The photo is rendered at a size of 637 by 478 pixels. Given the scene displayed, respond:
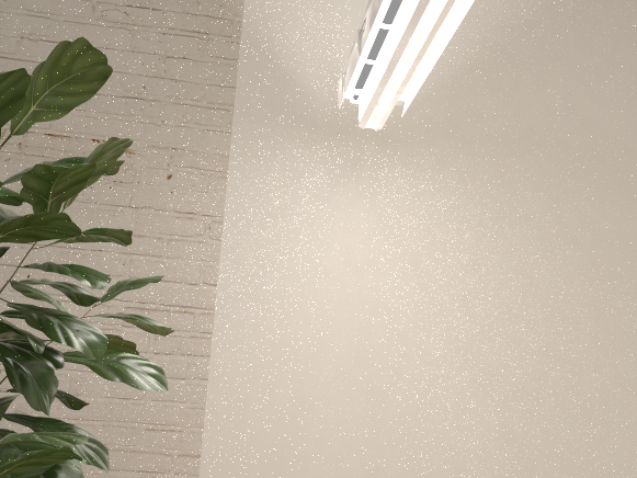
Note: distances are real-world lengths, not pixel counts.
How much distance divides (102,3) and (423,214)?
1266mm

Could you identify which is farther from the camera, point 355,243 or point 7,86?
point 355,243

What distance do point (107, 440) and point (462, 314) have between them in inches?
48.2

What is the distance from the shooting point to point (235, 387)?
3.14 m

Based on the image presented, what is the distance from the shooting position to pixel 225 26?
3.36 metres

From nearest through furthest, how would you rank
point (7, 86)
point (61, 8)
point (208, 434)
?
point (7, 86) < point (208, 434) < point (61, 8)

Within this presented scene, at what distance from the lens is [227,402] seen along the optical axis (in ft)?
10.3

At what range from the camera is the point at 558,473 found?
320 cm

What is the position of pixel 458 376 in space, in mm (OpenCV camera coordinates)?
(471, 462, 3222)

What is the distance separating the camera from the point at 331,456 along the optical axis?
3.13 meters

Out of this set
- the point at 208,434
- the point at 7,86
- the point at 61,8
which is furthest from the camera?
the point at 61,8

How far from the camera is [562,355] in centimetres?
327

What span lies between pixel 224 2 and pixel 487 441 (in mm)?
1721

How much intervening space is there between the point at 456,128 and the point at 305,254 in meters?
0.69

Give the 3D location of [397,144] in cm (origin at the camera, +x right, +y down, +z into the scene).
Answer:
(27, -32, 335)

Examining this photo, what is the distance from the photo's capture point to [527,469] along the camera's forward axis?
126 inches

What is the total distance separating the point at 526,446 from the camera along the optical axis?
3204 millimetres

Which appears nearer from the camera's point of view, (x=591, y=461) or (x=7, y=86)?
(x=7, y=86)

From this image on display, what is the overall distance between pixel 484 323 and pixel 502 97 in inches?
31.7

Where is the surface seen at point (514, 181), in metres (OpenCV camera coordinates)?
(0.68, -0.20, 3.37)

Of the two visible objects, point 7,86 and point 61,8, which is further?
point 61,8

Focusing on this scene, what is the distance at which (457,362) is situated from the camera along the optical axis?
10.6 ft

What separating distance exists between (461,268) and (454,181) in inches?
11.9
